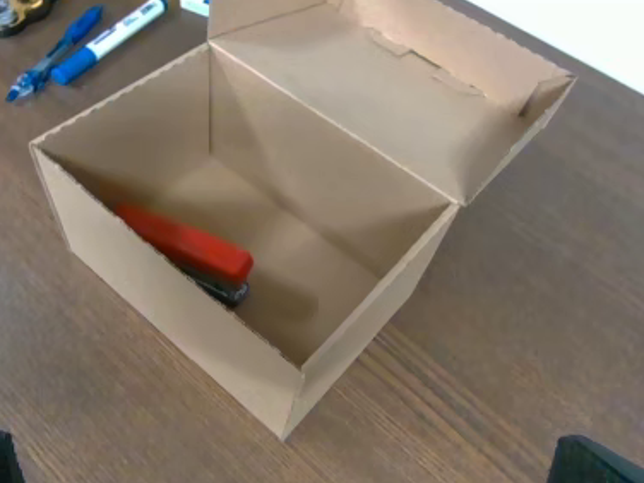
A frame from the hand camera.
Moving straight along its axis, the tool tip reaches the level of the box at (316, 136) after 10.8 in.
Measured sideways from the fingers, the position of the box at (316, 136) is 0.7 in right.
